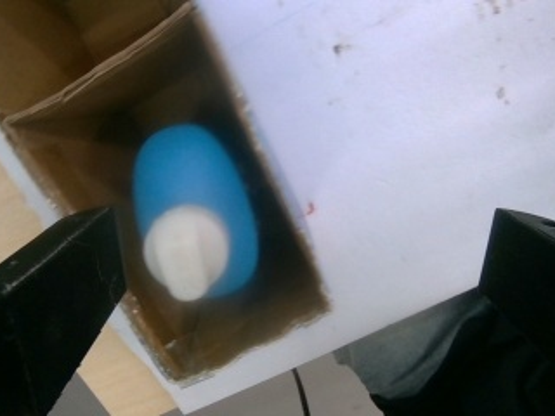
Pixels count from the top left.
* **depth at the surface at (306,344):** 38 cm
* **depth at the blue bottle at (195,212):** 15 cm
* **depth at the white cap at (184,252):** 14 cm
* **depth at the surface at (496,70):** 32 cm
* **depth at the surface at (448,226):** 35 cm
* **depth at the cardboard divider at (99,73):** 16 cm
